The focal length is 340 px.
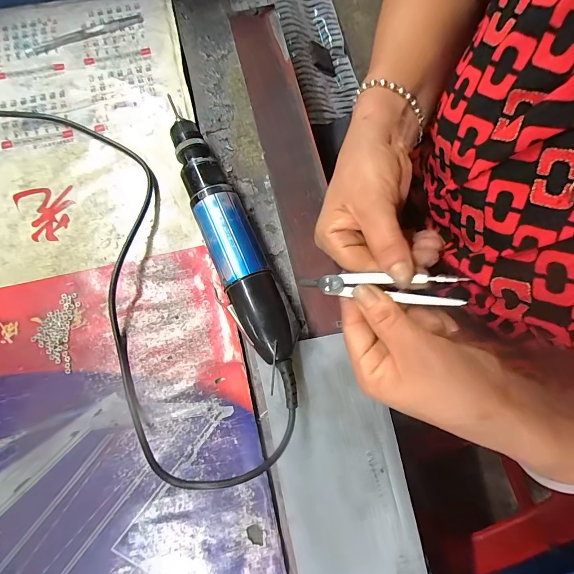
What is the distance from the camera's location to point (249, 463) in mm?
262

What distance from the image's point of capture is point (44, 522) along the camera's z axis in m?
0.253

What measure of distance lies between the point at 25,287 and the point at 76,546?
204 mm

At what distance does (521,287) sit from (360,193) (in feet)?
0.355

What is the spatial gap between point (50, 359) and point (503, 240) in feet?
1.106

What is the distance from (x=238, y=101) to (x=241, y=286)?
188 mm

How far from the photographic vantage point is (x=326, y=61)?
0.969m

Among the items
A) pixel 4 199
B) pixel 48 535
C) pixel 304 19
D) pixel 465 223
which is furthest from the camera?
pixel 304 19

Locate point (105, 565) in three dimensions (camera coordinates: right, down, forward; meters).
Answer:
(-0.133, 0.205, 0.249)

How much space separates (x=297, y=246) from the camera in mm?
298

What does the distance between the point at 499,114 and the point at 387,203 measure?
0.074 m

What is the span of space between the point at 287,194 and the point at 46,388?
0.254m

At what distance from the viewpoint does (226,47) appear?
32.7 cm

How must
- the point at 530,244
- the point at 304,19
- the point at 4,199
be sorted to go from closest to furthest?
the point at 530,244 → the point at 4,199 → the point at 304,19

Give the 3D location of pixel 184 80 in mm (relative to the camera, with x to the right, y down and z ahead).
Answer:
(-96, -192, 316)

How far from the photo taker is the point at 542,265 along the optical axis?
0.182 meters

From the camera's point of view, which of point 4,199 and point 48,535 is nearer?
point 48,535

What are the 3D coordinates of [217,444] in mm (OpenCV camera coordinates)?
(-55, 124, 267)

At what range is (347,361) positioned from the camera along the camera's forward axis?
0.275m

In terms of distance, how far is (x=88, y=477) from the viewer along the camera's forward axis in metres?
0.260

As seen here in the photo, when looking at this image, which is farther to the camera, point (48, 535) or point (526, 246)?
point (48, 535)

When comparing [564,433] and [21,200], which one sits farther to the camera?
[21,200]

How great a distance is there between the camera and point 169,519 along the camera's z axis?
0.256 m
